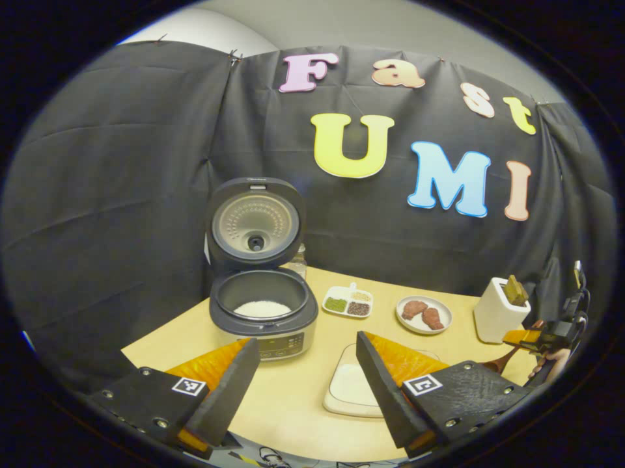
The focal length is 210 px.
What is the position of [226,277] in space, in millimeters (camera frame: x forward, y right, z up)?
(508, -227, -130)

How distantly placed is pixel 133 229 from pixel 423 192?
1.210 metres

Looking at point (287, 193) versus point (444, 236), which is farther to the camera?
point (444, 236)

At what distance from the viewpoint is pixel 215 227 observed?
44.9cm

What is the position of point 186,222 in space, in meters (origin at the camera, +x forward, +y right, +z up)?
(0.859, -0.598, 0.066)

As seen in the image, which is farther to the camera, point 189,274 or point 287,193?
point 189,274

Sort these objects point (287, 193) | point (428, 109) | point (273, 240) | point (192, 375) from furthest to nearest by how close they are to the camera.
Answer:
point (428, 109) > point (273, 240) > point (287, 193) > point (192, 375)

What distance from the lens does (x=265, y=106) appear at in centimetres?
81.1

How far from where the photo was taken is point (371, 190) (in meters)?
0.796

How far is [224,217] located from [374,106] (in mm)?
775

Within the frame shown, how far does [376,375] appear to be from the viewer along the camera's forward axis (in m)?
0.083

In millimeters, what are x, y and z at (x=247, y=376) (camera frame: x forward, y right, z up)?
(99, -42, -104)

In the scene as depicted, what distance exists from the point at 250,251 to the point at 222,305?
18.5 cm

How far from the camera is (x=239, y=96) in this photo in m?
0.809

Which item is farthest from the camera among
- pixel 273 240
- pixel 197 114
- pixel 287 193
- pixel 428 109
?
pixel 197 114

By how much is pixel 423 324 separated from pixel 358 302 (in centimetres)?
24.7

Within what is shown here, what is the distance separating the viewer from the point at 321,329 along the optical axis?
53.9 centimetres

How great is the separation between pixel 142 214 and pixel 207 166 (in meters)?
0.425

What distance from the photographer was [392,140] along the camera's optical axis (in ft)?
2.363

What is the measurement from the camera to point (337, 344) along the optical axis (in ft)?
1.584

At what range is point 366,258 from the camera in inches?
34.03

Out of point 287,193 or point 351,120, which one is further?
point 351,120

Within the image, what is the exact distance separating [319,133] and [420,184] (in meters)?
0.484
